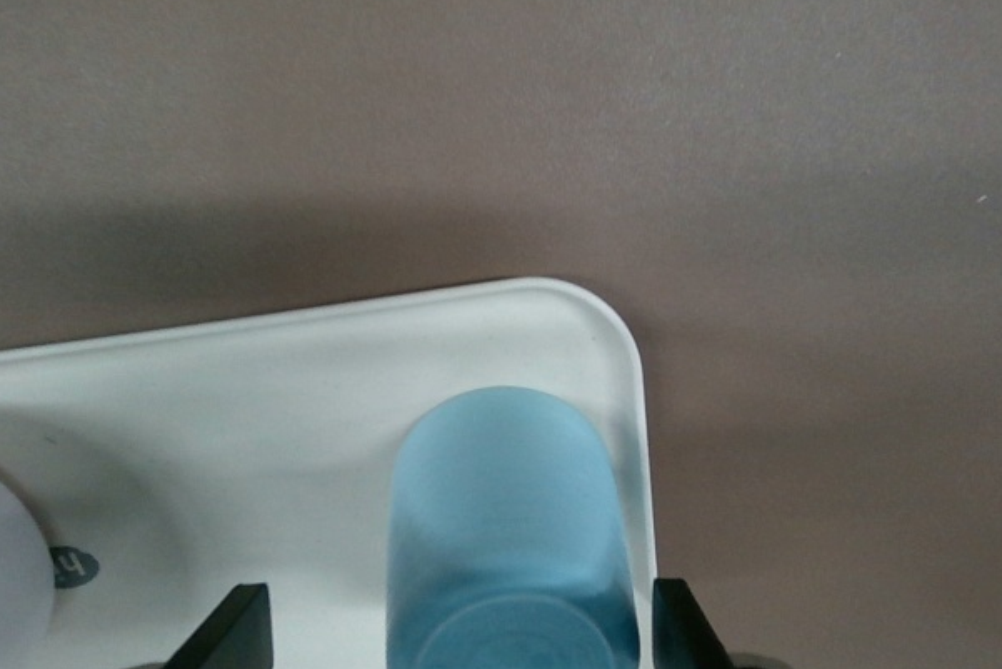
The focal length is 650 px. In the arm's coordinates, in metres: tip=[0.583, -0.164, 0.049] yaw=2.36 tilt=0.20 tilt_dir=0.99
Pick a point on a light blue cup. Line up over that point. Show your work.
Light blue cup: pixel (509, 551)
Where the gripper would land: (464, 593)
Offset right in the image ≈ 0.010 m
Offset up in the image ≈ 0.025 m
Image right, in the arm's axes = (cos(yaw), sin(yaw)) = (cos(2.36), sin(2.36)) = (-0.710, 0.704)
Image up, in the arm's axes = (-sin(yaw), cos(yaw)) = (-0.704, -0.710)
Move = offset right · image right + offset up · image up = 0.010 · (-0.710, 0.704) + 0.025 · (-0.704, -0.710) = (-0.025, -0.011) m
New position = tip + move = (0.583, -0.164) + (-0.025, -0.011) = (0.558, -0.175) m
Distance to move = √((-0.025)² + (-0.011)²) = 0.027 m
Lined up before moving (within 0.02 m)? 0.027 ≥ 0.02, so no
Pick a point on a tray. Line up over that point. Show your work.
Tray: pixel (217, 426)
Where the gripper would land: (464, 593)
Offset right in the image ≈ -0.080 m
Offset up in the image ≈ 0.025 m
Image right, in the arm's axes = (cos(yaw), sin(yaw)) = (cos(2.36), sin(2.36)) = (-0.710, 0.704)
Image up, in the arm's axes = (-sin(yaw), cos(yaw)) = (-0.704, -0.710)
Move = offset right · image right + offset up · image up = -0.080 · (-0.710, 0.704) + 0.025 · (-0.704, -0.710) = (0.039, -0.074) m
New position = tip + move = (0.583, -0.164) + (0.039, -0.074) = (0.622, -0.238) m
Distance to move = √(0.039² + (-0.074)²) = 0.084 m
Lined up before moving (within 0.02 m)? 0.084 ≥ 0.02, so no
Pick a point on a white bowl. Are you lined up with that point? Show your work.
White bowl: pixel (0, 561)
Where the gripper would land: (464, 593)
Offset right in the image ≈ -0.136 m
Offset up in the image ≈ -0.002 m
Image right, in the arm's axes = (cos(yaw), sin(yaw)) = (cos(2.36), sin(2.36)) = (-0.710, 0.704)
Image up, in the arm's axes = (-sin(yaw), cos(yaw)) = (-0.704, -0.710)
Move = offset right · image right + offset up · image up = -0.136 · (-0.710, 0.704) + (-0.002) · (-0.704, -0.710) = (0.098, -0.094) m
New position = tip + move = (0.583, -0.164) + (0.098, -0.094) = (0.681, -0.258) m
Distance to move = √(0.098² + (-0.094)²) = 0.136 m
Lined up (within 0.02 m)? 0.136 ≥ 0.02, so no
